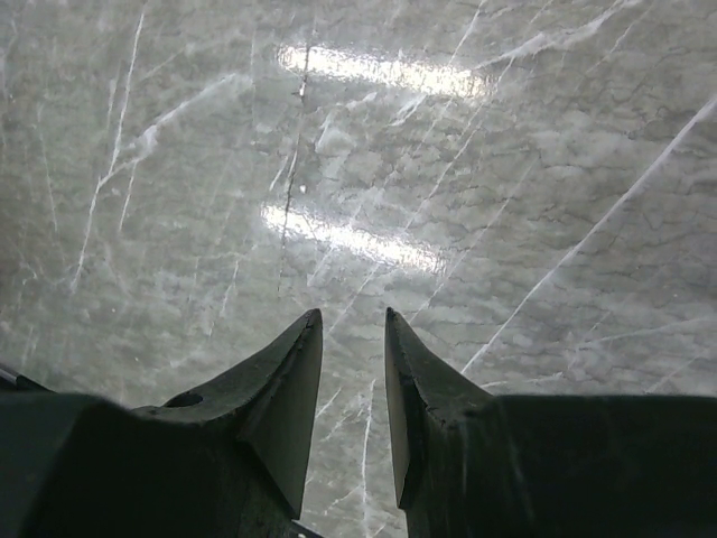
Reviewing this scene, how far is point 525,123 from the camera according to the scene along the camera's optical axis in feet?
0.688

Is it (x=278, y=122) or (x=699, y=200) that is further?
(x=278, y=122)

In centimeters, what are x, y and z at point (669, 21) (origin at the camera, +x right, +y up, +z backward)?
(12.5, 10.1, -18.1)

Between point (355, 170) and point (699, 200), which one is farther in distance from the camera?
point (355, 170)

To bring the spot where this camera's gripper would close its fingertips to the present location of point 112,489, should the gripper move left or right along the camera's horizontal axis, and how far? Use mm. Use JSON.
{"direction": "left", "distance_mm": 16}

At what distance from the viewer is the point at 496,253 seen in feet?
0.756

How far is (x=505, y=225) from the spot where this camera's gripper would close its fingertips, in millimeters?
115

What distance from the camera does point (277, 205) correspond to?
27.3 cm

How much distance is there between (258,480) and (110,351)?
365mm

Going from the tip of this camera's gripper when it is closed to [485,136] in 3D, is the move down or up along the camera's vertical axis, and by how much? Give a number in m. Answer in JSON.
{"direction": "up", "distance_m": 0.083}

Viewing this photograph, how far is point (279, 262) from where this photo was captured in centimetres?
28.3

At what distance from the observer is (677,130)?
7.42 inches

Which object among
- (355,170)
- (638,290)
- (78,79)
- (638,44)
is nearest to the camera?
(638,44)

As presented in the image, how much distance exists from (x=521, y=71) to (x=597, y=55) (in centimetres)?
3.2

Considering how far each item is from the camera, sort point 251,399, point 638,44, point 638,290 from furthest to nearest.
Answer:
point 638,290
point 638,44
point 251,399

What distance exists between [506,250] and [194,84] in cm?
21.4

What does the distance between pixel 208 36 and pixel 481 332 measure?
9.29 inches

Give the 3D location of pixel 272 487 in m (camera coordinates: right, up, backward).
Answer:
(-0.017, -0.039, -0.078)

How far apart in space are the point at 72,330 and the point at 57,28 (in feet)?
0.786

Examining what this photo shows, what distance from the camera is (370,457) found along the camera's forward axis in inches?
11.61

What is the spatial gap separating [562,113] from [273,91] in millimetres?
157

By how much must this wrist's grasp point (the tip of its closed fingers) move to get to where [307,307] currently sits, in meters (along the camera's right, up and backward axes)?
(-0.033, -0.008, -0.134)

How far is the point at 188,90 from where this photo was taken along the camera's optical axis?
0.276 m

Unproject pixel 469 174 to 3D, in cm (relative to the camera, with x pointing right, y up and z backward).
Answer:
(5.3, 4.7, -22.5)

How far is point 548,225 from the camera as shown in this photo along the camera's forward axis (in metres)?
0.218

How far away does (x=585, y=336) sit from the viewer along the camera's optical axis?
0.224m

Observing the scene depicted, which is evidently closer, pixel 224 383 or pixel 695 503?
pixel 695 503
